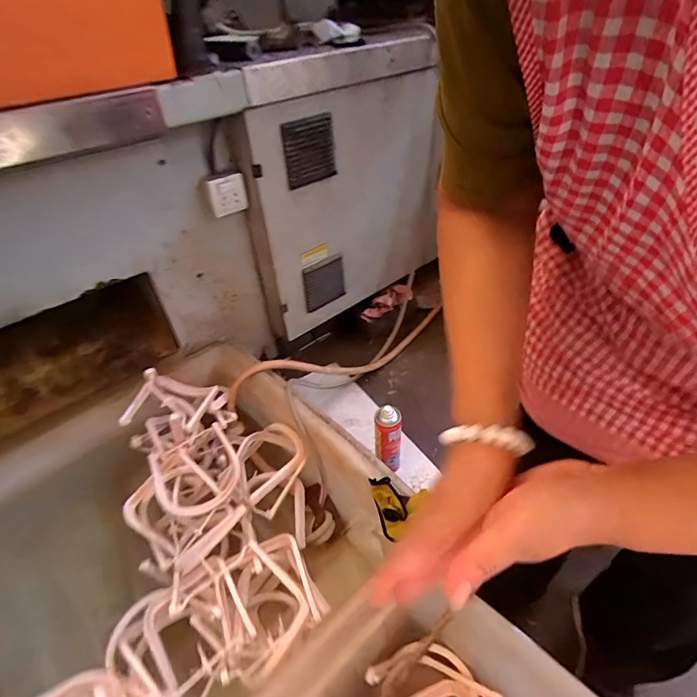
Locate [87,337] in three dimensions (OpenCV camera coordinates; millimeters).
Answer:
(-709, -29, 1125)

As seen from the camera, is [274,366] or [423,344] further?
[423,344]

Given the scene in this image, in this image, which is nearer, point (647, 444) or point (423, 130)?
point (647, 444)

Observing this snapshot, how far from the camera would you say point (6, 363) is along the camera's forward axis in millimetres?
1054

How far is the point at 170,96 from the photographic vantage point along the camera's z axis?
0.84 meters

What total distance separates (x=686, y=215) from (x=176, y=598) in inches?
36.45

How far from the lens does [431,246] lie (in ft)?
5.08

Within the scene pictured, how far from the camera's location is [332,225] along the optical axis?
127.0cm

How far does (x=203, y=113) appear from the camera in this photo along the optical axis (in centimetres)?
87.9

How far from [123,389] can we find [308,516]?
58.3 centimetres

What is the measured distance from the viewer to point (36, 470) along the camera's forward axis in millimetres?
980

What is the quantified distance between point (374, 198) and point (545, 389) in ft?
3.11

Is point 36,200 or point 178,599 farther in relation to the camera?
point 36,200

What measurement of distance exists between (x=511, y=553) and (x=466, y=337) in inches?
6.01

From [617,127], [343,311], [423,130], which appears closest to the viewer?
[617,127]

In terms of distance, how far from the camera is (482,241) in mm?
334

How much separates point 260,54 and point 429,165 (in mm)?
573

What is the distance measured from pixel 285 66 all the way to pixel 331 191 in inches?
13.16

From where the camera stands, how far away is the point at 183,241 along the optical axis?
1.05 meters

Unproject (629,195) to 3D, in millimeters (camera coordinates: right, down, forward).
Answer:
(143, -78, 212)

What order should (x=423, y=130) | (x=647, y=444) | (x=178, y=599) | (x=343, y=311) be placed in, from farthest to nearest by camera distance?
(x=343, y=311) > (x=423, y=130) > (x=178, y=599) > (x=647, y=444)

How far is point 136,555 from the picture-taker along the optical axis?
3.217 feet

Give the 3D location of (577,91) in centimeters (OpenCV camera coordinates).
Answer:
(10.7, -12.0, 19.5)
